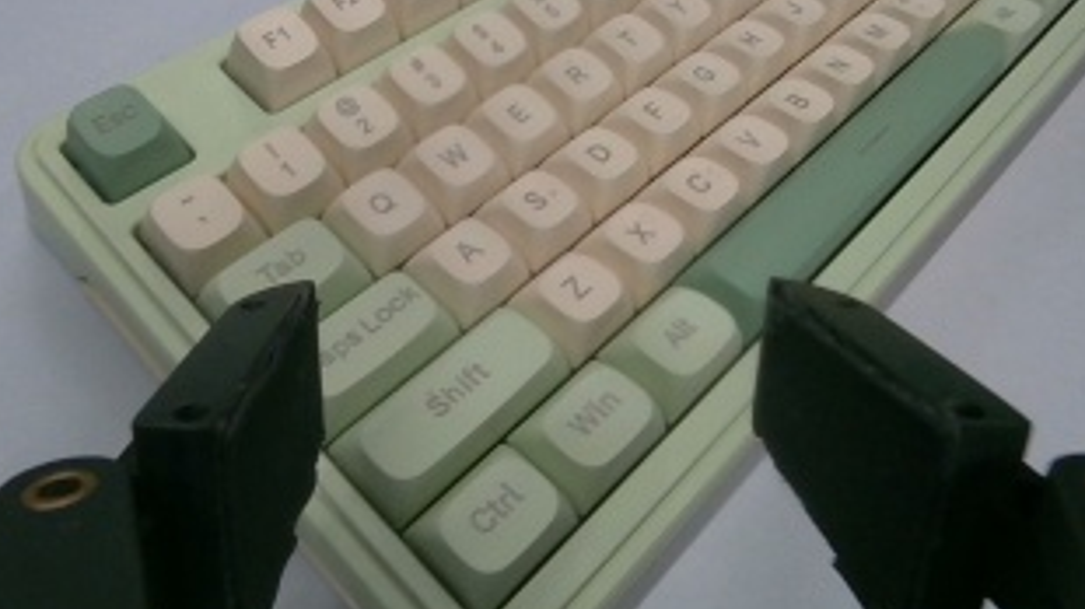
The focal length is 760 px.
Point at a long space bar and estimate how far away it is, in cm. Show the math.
Position in the image: (799, 225)
Endpoints: (823, 144), (880, 201)
Size in pixels = √((880 - 823)² + (201 - 144)²) = 81 px
Real size ≈ 1.7 cm
Depth = focal length × real size / size in pixels = 760 × 1.7 / 81 = 16.0 cm
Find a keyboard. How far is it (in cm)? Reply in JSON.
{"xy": [677, 89], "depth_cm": 17.3}
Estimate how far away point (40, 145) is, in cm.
15.1
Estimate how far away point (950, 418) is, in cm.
6.4
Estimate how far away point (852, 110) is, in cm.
17.7
